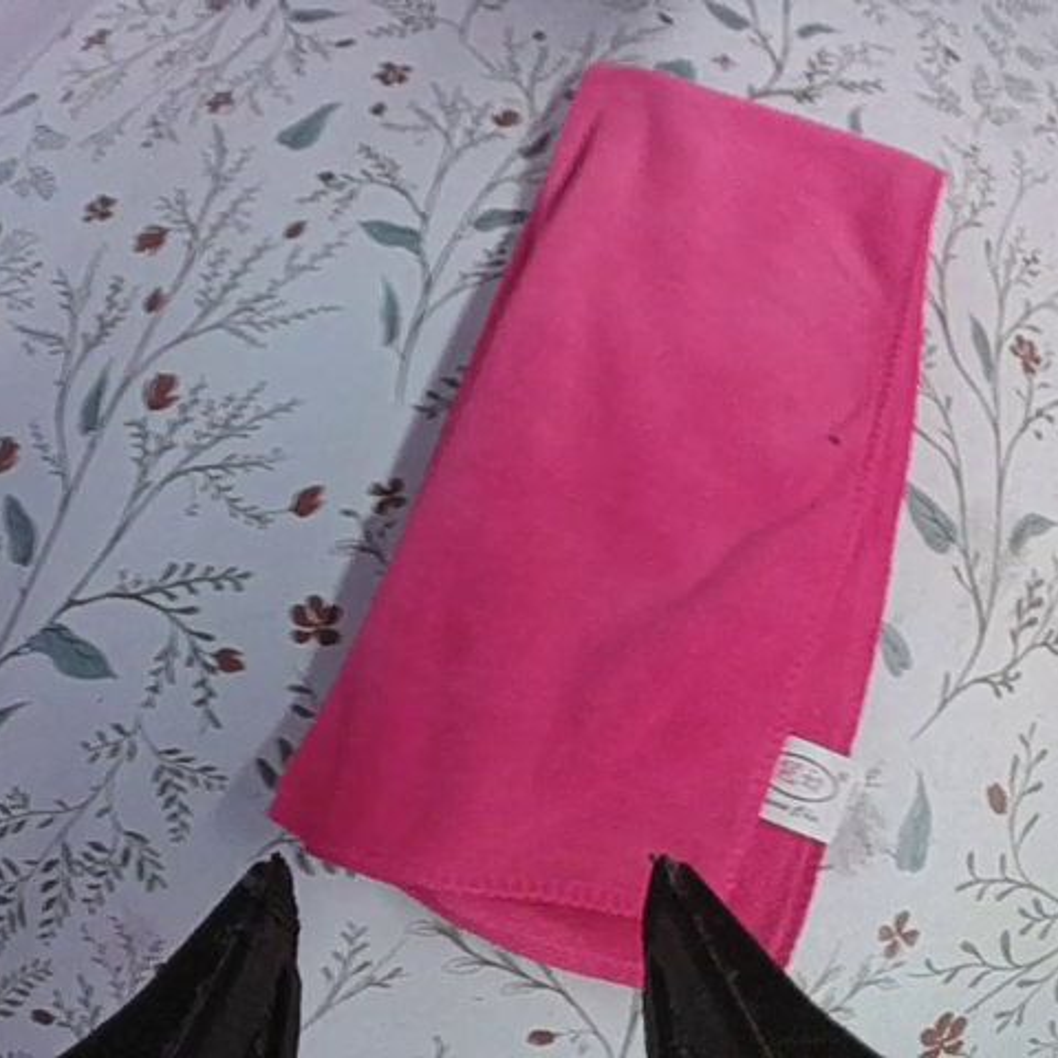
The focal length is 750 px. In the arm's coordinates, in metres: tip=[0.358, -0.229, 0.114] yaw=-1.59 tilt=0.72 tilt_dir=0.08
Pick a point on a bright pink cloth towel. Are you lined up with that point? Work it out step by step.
Bright pink cloth towel: at (631, 596)
Where the gripper would land if lowered vertically: (505, 811)
Gap right in the picture: about 0.036 m
Gap up in the picture: about 0.060 m
Picture right, in the arm's axes = (cos(yaw), sin(yaw)) = (cos(-1.59), sin(-1.59)) = (-0.019, -1.000)
Picture up, in the arm's axes = (-sin(yaw), cos(yaw)) = (1.000, -0.019)
Move = gap right * picture right + gap up * picture up = 0.036 * (-0.019, -1.000) + 0.060 * (1.000, -0.019) = (0.059, -0.037) m
Target = tip + move = (0.358, -0.229) + (0.059, -0.037) = (0.417, -0.266) m
Length of the move = sqrt(0.059^2 + (-0.037)^2) = 0.070 m
Lined up (within 0.02 m)? 0.070 >= 0.02, so no
